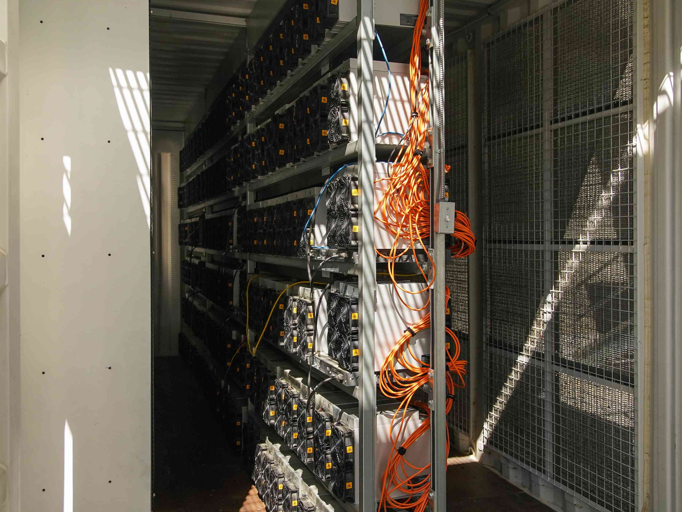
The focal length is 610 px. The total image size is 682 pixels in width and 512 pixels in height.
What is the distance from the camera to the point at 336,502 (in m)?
3.54

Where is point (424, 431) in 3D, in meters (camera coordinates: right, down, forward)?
(0.43, 0.90, 3.09)

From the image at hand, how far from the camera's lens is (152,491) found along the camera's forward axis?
274 cm

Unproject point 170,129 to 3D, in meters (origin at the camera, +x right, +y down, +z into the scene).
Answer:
(-3.00, -2.22, 10.74)

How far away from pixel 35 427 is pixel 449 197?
3.95 m

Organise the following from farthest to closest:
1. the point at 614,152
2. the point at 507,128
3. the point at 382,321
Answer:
the point at 507,128, the point at 614,152, the point at 382,321

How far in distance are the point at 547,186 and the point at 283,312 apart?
6.75ft

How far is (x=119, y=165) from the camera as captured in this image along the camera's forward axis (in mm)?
2686

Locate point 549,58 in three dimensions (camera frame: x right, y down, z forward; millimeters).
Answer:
(1462, -1377, 4252)

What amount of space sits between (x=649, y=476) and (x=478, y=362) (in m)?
1.89

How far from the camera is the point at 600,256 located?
3.79 metres

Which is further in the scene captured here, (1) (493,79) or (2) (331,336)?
(1) (493,79)

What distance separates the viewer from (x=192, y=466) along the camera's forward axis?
210 inches

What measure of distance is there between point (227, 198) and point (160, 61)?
6.78 ft

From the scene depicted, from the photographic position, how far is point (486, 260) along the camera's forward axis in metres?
5.02

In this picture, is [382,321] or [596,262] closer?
[382,321]

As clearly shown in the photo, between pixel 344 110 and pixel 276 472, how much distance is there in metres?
2.49

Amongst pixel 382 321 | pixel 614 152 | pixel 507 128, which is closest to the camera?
pixel 382 321

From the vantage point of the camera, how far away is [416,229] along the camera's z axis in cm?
301

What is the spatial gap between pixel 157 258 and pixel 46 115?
838cm

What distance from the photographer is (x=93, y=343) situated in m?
2.64

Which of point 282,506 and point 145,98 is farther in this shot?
point 282,506

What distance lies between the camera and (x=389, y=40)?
344cm
